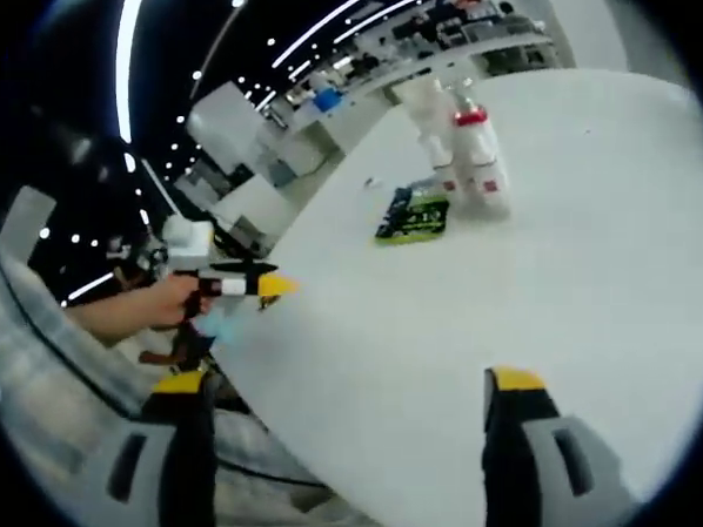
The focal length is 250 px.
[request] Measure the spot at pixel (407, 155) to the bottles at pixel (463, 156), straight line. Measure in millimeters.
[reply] 311 mm.
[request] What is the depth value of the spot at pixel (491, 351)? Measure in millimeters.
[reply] 182 mm.
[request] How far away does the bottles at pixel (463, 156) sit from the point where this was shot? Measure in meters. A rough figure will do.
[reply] 0.24 m.
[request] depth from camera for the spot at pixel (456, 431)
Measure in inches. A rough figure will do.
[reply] 6 in.
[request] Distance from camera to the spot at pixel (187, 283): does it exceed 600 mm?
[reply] No.
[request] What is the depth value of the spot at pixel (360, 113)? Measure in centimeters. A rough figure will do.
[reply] 235 cm.
